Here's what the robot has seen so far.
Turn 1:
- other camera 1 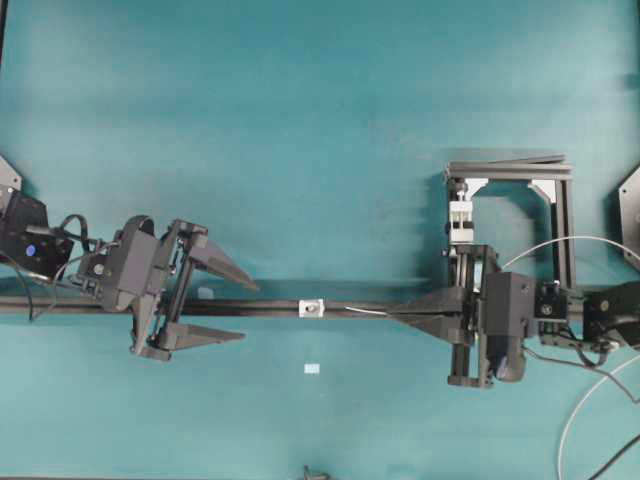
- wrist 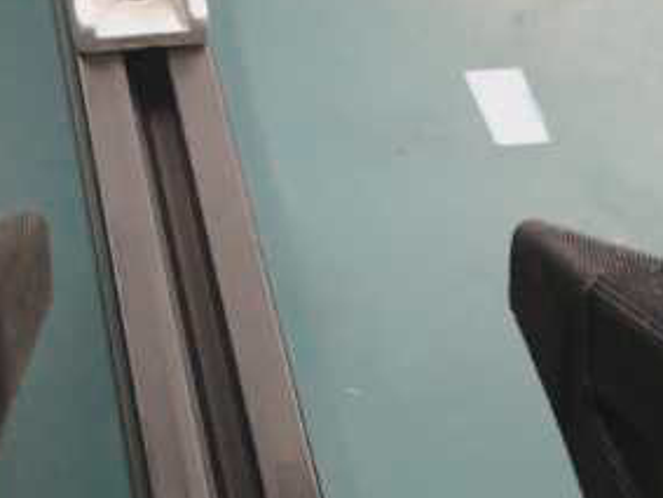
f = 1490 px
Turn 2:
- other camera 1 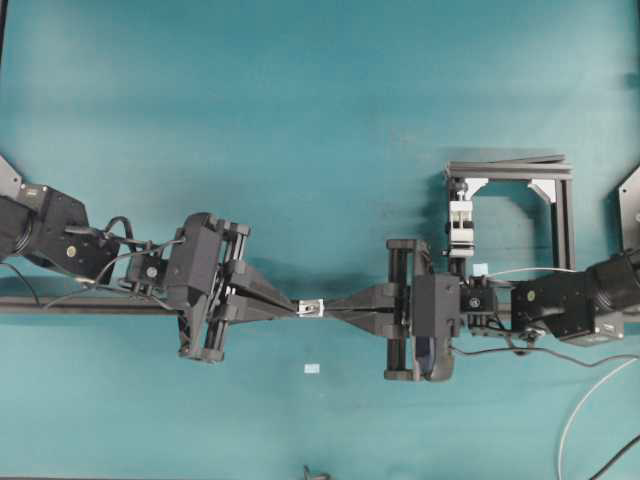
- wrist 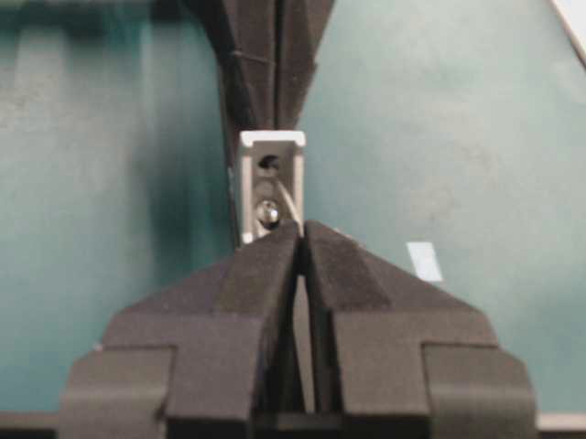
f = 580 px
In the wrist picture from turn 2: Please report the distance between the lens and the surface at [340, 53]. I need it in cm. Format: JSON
{"estimate_cm": 29.5}

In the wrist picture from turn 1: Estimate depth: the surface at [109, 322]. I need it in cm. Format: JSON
{"estimate_cm": 18.5}

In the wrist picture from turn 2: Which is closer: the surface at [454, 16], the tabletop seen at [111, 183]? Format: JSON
{"estimate": "tabletop seen at [111, 183]"}

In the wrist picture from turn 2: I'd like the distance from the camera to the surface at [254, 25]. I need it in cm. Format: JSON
{"estimate_cm": 17.7}

